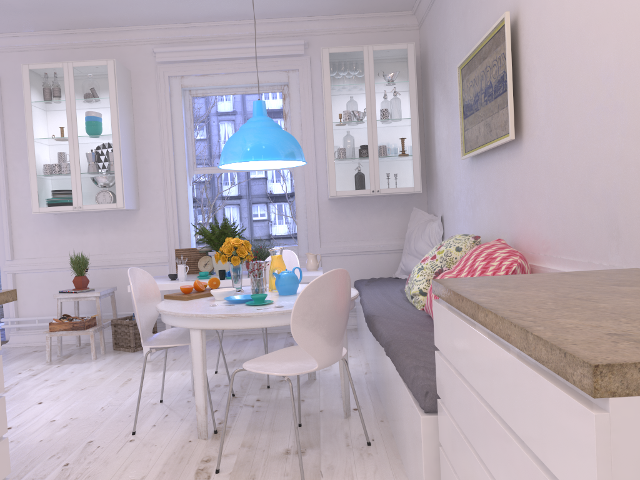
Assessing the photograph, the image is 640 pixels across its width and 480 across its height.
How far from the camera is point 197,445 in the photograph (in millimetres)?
2661

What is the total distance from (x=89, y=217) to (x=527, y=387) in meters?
5.04

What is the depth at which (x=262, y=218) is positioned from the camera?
862cm

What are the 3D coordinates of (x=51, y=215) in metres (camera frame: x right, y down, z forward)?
(-2.55, -0.23, 5.27)

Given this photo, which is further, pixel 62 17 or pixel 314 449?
pixel 62 17

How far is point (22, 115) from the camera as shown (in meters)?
5.24

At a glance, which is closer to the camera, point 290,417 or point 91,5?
point 290,417

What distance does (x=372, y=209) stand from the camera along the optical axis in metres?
5.28

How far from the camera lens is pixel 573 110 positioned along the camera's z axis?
87.6 inches

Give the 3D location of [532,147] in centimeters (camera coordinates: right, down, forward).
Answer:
(102, -44, 266)

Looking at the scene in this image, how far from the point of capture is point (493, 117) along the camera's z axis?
302 cm

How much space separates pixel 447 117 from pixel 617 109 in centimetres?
248

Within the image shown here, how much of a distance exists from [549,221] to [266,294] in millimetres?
1411

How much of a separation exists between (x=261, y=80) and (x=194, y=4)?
2.96ft

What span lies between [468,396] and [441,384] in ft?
1.05

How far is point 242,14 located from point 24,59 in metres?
2.11

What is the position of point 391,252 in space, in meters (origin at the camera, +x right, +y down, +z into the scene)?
(0.68, 0.12, 5.28)

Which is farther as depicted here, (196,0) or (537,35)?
(196,0)

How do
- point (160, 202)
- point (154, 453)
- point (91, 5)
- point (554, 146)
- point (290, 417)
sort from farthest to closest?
point (160, 202) > point (91, 5) > point (290, 417) > point (154, 453) > point (554, 146)

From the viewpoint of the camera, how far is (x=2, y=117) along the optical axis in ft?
17.1

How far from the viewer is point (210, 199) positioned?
8.61 meters

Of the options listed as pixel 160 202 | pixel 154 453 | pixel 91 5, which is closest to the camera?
pixel 154 453

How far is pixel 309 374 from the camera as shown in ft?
12.0
